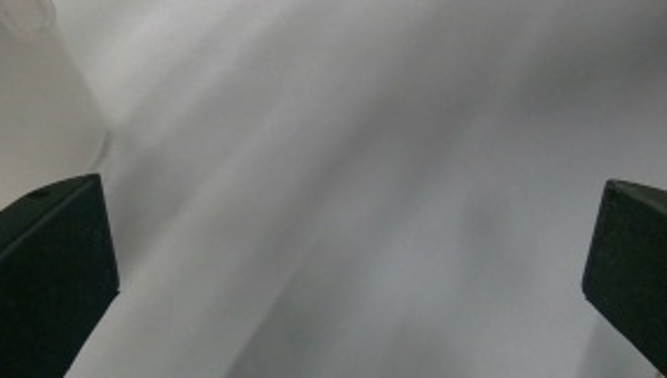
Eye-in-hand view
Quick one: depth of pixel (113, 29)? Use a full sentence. The z-distance from the camera to pixel (113, 29) is 0.213 m.
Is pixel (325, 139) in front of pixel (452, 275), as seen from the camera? No
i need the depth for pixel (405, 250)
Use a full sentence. The z-distance from the camera to pixel (405, 250) is 0.145 m.
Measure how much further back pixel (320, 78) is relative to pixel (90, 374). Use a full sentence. Behind pixel (90, 374), at a greater camera distance, sits pixel (320, 78), by 0.052 m.
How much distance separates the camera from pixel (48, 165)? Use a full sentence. The image puts pixel (48, 165) at a depth of 0.158 m.
